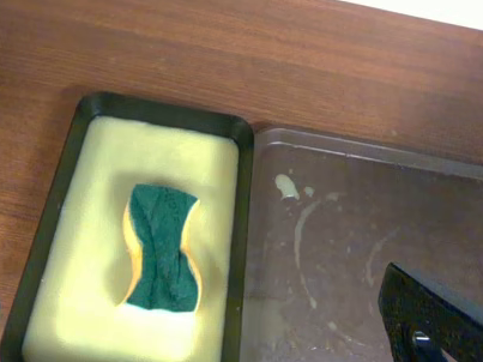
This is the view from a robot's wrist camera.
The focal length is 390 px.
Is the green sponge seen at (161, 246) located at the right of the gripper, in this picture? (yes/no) no
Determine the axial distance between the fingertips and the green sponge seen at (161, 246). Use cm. 21.3 cm
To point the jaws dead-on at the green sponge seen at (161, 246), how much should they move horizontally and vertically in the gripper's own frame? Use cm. left by 2.8 cm, down by 16.7 cm
